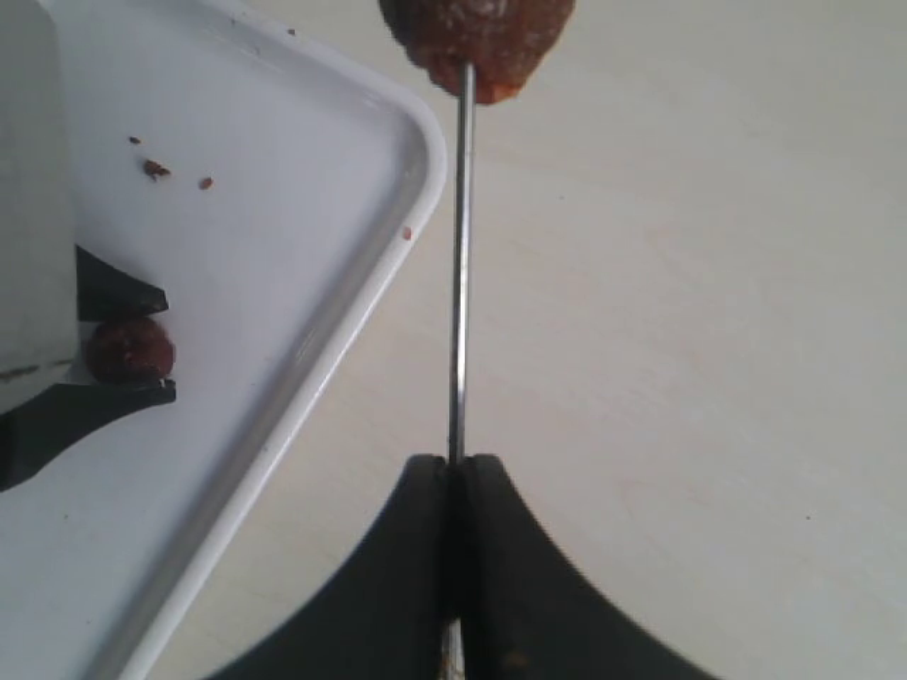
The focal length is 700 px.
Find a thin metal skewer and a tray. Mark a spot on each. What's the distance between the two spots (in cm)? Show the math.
Thin metal skewer: pixel (468, 98), depth ≈ 9.9 cm
Tray: pixel (275, 261), depth ≈ 23.1 cm
Difference in the image plane ≈ 6.2 cm
Depth difference = 23.1 - 9.9 = 13.2 cm
Straight-line distance = √(difference in the image plane² + depth difference²) = √(6.2² + 13.2²) = 14.6 cm
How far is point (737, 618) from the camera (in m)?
0.199
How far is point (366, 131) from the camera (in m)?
0.236
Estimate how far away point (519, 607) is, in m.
0.073
